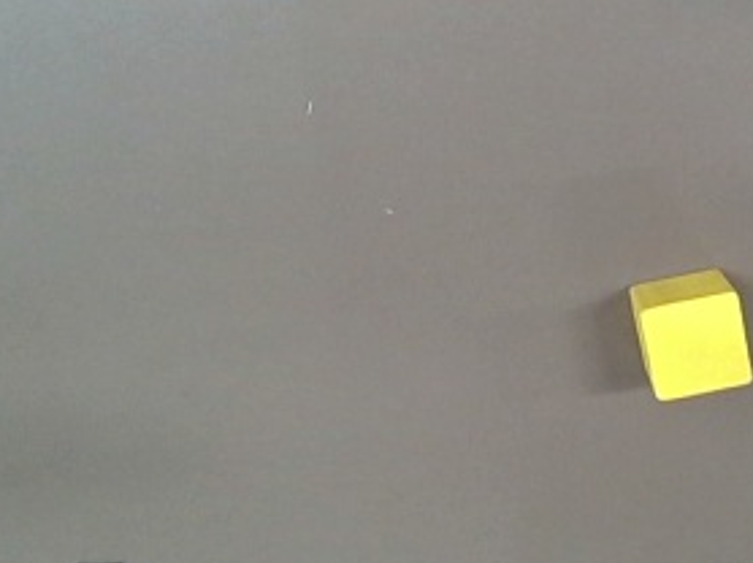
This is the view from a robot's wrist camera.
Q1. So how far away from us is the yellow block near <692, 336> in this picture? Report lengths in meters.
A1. 0.523 meters, roughly.

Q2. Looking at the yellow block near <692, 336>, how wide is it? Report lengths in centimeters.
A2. Something like 5.2 centimeters.

